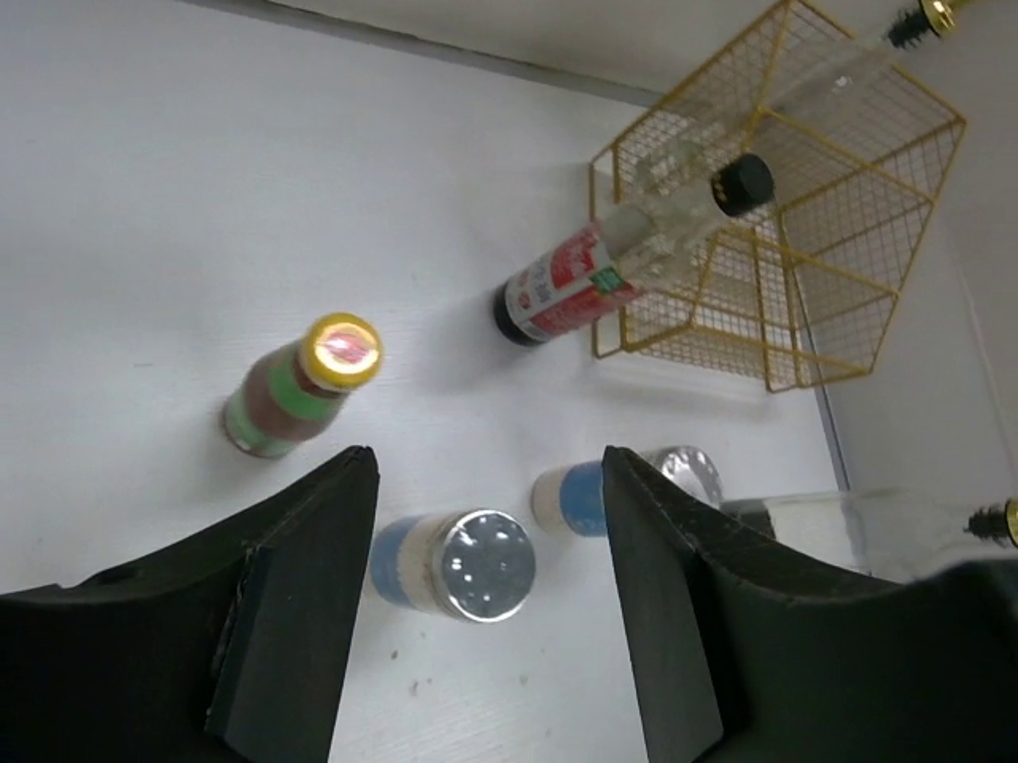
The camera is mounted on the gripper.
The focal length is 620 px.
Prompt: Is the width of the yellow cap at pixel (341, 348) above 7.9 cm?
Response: no

